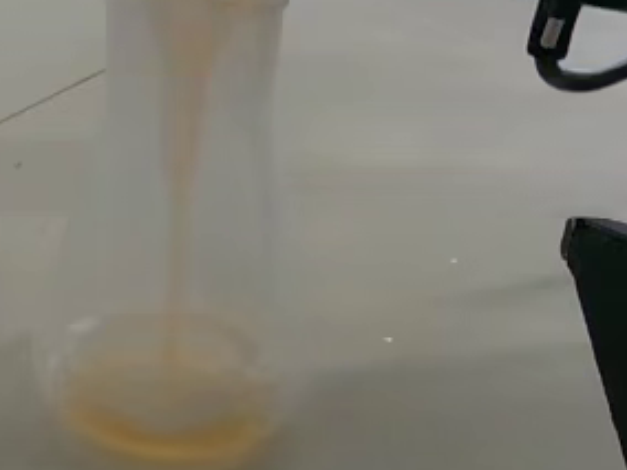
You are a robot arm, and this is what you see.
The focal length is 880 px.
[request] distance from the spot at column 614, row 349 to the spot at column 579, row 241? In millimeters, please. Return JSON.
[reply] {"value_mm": 14}
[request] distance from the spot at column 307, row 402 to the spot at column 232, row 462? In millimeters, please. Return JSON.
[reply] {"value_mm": 37}
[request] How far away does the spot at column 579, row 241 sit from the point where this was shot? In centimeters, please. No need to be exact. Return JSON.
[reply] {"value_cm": 10}
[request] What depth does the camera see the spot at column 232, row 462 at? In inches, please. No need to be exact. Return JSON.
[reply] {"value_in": 9}
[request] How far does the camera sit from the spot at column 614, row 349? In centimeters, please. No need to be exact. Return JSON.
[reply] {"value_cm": 10}
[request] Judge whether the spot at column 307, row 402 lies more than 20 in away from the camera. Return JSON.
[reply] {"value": false}
